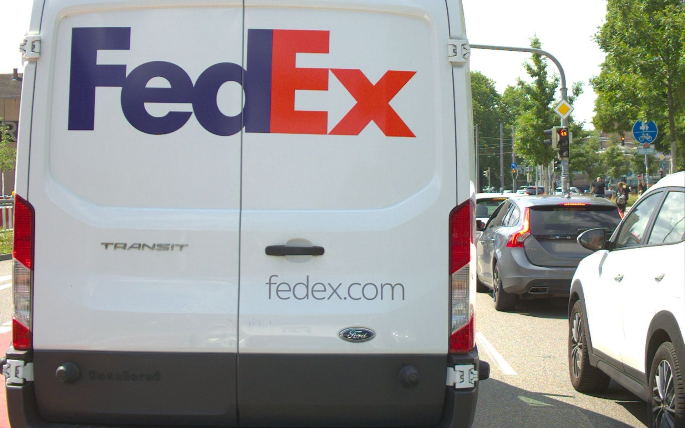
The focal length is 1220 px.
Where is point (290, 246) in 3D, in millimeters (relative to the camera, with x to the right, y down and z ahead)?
(-198, 146, 4880)

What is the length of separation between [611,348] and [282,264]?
420cm

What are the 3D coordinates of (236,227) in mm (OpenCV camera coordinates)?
(-416, 72, 4916)

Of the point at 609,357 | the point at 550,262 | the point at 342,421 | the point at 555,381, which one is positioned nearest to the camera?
the point at 342,421

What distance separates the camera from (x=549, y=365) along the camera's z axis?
1084cm

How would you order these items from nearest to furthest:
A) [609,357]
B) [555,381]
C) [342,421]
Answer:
[342,421], [609,357], [555,381]

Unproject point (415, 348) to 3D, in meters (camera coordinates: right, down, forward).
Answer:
(0.30, 0.56, 4.91)

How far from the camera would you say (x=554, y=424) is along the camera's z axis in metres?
8.14

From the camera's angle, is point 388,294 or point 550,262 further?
point 550,262

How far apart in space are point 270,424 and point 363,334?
20.2 inches

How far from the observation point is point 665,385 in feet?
21.3

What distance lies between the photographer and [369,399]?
487 cm

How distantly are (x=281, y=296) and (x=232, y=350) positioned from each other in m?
0.29

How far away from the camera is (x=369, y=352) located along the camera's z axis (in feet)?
16.0

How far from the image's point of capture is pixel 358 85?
5005 mm

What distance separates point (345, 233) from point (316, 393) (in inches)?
25.3

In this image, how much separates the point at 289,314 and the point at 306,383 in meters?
0.28

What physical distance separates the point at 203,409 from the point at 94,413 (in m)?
0.43

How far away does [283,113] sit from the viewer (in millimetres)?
4934

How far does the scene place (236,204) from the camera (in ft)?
16.2

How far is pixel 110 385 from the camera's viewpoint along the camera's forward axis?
4.91m

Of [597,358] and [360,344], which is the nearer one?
[360,344]

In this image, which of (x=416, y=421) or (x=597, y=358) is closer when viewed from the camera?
(x=416, y=421)
